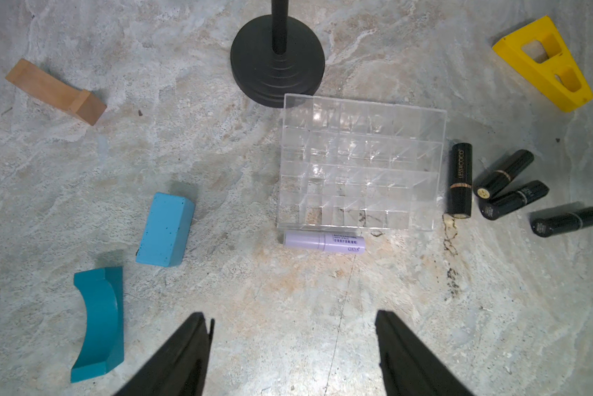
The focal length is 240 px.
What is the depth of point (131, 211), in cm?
23.1
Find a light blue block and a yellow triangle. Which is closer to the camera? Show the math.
Light blue block: at (172, 210), depth ≈ 20.7 cm
Yellow triangle: at (556, 77), depth ≈ 32.8 cm
Depths: 20.7 < 32.8
Answer: light blue block
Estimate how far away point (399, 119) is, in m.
0.290
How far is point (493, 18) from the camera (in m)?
0.347
